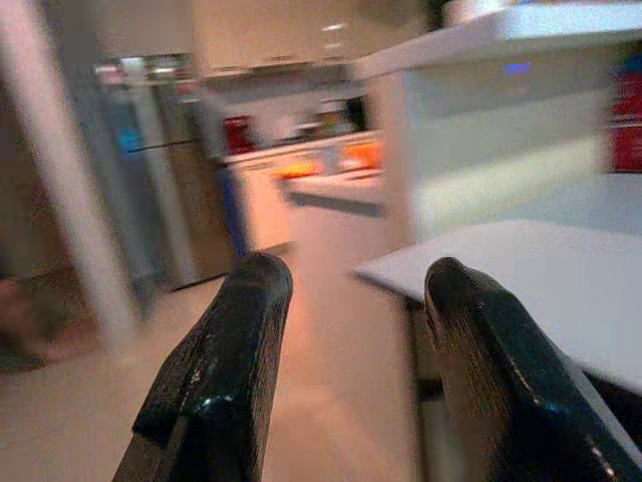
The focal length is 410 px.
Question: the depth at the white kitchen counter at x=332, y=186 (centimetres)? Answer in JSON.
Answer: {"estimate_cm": 94.8}

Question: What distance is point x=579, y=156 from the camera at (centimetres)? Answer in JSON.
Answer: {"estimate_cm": 92.1}

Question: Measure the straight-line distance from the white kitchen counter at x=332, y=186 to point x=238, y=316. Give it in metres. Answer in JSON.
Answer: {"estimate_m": 0.890}

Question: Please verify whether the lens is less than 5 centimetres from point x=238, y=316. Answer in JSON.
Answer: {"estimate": false}

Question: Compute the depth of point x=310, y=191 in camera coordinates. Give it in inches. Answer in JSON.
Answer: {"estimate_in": 41.3}

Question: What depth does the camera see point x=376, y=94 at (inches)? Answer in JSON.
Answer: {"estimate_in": 27.8}

